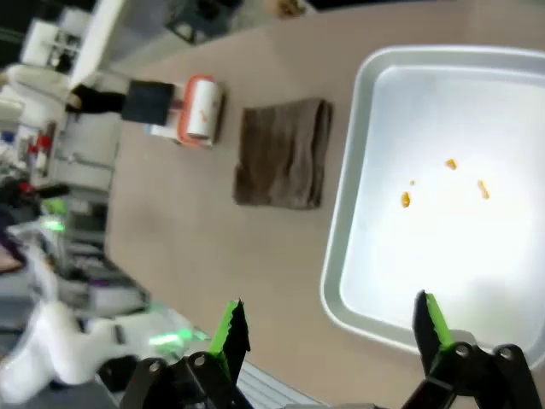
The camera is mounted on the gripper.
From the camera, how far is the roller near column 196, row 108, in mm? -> roughly 523 millimeters
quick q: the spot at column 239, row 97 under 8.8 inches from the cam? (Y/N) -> N
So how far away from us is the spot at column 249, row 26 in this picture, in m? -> roughly 1.76 meters
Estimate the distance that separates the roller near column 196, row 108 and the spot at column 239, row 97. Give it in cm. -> roughly 8 centimeters
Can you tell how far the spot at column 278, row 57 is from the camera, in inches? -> roughly 19 inches
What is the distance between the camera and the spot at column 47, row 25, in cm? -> roughly 324 centimeters
